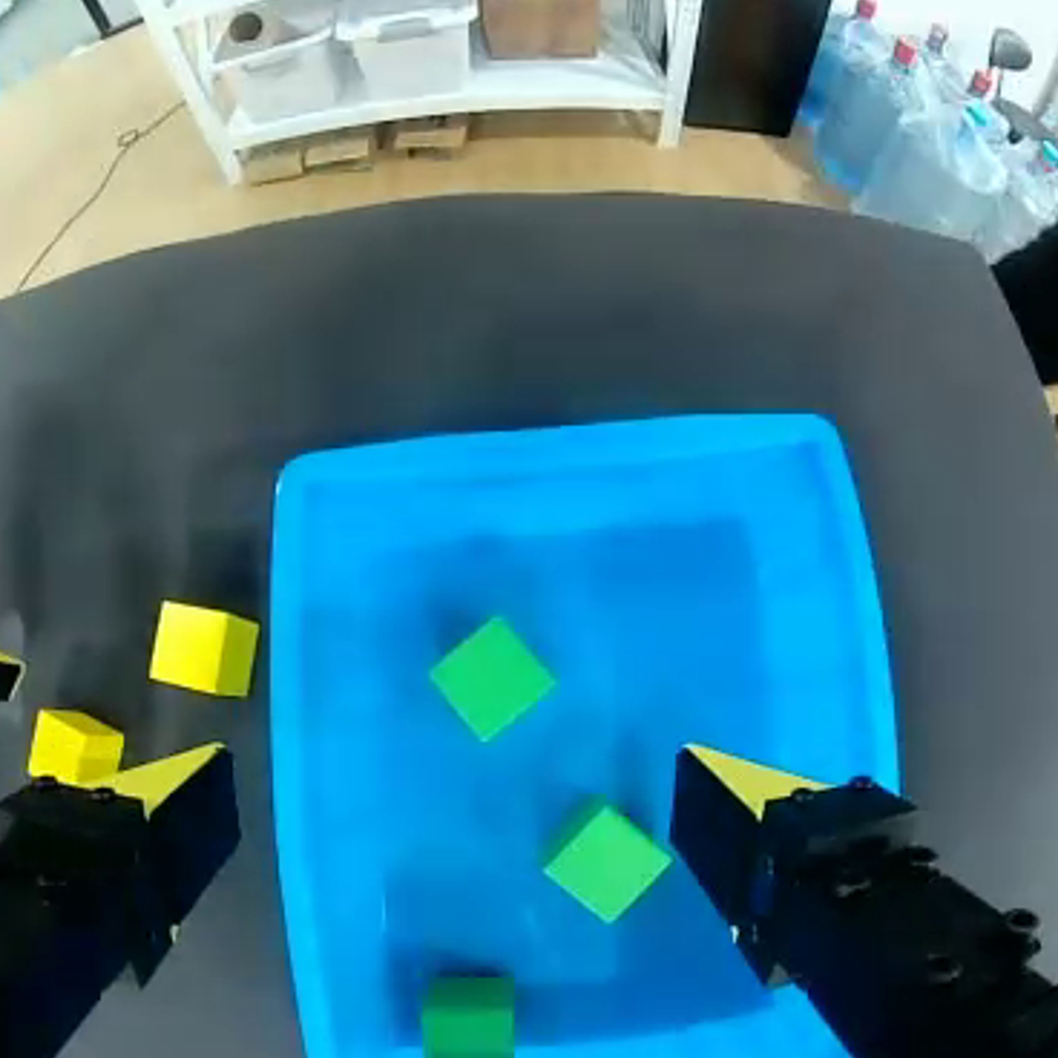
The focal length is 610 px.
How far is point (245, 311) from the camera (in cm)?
27.7
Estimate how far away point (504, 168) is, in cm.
119.8
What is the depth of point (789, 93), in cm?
104.0
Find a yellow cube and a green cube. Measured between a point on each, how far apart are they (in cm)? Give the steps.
Yellow cube: at (205, 651), depth: about 20.1 cm
Green cube: at (493, 677), depth: about 18.2 cm
Offset across the image: about 10.2 cm
Depth offset = 20.1 - 18.2 = 1.9 cm
Total distance = sqrt(offset across the image^2 + depth offset^2) = sqrt(10.2^2 + 1.9^2) = 10.4 cm
